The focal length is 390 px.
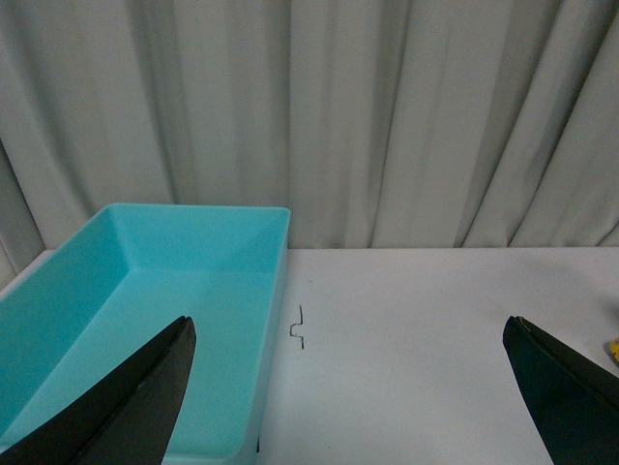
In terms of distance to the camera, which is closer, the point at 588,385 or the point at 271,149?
the point at 588,385

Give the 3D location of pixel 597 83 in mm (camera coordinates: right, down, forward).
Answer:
(340, -182, 451)

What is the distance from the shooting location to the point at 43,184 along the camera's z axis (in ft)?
1.753

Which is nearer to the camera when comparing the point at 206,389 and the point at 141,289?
the point at 206,389

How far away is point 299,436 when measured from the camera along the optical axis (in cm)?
34.6

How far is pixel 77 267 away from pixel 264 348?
0.874 ft

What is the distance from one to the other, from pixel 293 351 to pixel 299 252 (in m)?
0.194

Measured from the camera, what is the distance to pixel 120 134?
1.587 feet

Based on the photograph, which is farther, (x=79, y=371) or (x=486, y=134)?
(x=486, y=134)

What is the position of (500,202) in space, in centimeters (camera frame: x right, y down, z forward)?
(27.6, -5.1, 55.3)

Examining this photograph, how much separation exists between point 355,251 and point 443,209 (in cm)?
14.2

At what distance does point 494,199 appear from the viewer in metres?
0.548

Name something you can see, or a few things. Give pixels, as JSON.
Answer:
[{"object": "teal bin", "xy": [59, 321]}, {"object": "small bent wire", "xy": [301, 320]}]

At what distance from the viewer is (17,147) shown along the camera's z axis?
0.503 meters

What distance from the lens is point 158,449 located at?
82mm

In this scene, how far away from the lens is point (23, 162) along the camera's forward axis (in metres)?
0.516

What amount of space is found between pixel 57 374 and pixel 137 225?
195mm

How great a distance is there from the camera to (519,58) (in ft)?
1.486
